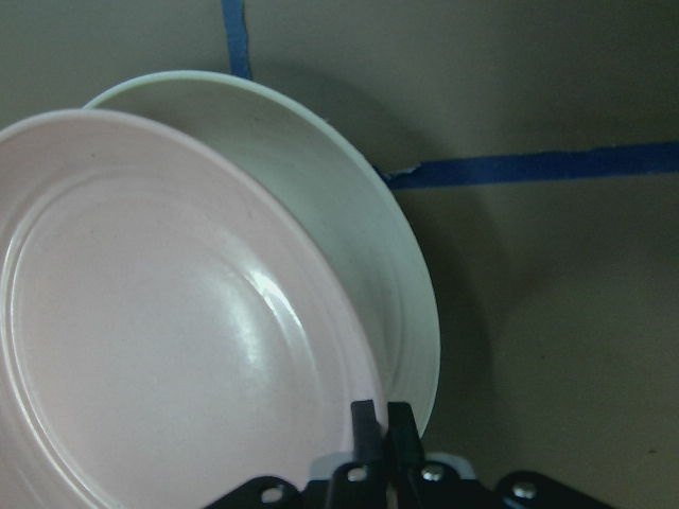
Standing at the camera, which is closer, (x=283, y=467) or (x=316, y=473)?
(x=316, y=473)

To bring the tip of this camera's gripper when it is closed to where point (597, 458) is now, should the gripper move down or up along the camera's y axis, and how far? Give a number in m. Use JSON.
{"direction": "down", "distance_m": 0.023}

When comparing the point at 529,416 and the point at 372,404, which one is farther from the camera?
the point at 529,416

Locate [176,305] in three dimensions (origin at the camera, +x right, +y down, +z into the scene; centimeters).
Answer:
(-6.1, 1.8, 18.0)

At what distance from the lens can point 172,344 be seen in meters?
0.183

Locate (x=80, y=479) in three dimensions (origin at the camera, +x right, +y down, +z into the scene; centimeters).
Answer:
(-11.3, 9.7, 21.2)

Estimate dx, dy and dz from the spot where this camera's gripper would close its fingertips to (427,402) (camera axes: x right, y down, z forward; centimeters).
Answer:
(2.1, 0.0, 3.2)

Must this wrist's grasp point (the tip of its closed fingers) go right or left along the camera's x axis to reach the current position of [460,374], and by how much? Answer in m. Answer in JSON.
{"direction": "right", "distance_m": 0.037}

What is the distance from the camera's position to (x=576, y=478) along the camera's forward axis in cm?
20.0

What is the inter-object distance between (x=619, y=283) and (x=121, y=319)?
18.7cm

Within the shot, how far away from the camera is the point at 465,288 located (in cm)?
19.5

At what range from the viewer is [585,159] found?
169mm

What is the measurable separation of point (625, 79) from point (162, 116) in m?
0.170

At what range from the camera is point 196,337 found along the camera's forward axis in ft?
0.583

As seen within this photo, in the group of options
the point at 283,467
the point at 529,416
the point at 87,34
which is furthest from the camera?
the point at 87,34

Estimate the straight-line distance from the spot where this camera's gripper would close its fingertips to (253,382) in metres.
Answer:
0.047

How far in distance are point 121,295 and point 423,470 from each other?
135 mm

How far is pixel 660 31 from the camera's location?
0.503 feet

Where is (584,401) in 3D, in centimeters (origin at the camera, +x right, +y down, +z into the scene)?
(9.4, 5.6, 19.1)

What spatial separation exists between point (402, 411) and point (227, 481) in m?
0.078

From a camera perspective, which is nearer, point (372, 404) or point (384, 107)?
point (372, 404)

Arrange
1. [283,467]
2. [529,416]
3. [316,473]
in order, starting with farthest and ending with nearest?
[529,416]
[283,467]
[316,473]

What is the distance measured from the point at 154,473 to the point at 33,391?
70 mm

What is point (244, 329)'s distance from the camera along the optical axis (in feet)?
0.556

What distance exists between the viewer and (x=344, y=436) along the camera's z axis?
160 millimetres

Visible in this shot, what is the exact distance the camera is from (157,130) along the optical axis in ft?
0.506

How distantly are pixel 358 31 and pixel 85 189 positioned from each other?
118 millimetres
